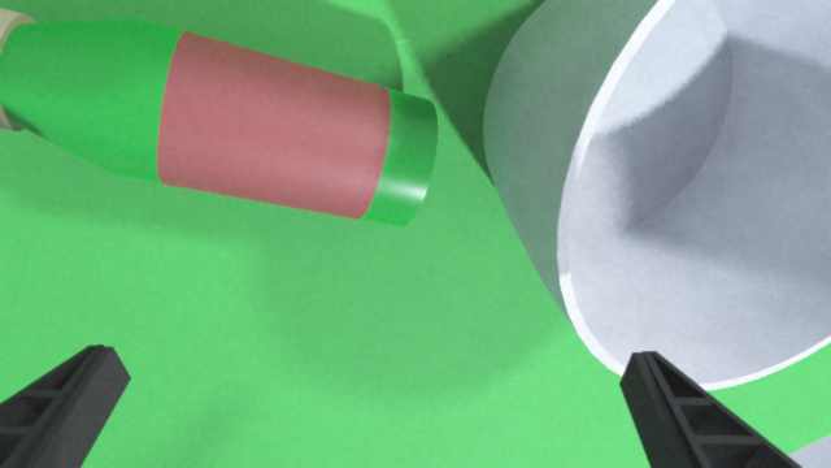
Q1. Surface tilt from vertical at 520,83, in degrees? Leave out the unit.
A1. 11

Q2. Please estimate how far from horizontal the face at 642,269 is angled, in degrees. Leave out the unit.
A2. 79

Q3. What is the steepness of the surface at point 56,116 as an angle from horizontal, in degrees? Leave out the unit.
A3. 24

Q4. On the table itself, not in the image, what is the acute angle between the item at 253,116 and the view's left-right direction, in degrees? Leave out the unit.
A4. 17

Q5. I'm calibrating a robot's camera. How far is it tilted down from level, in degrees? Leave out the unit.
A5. 61

